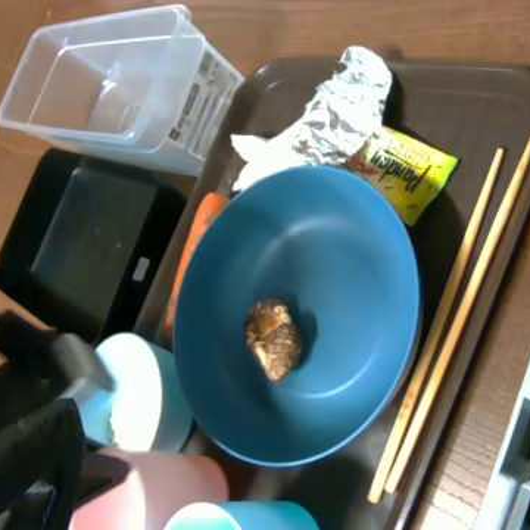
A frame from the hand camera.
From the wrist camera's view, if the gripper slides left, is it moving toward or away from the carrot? toward
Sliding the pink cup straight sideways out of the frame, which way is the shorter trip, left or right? left
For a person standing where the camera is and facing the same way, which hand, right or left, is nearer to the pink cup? left
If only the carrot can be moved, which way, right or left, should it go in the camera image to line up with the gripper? right
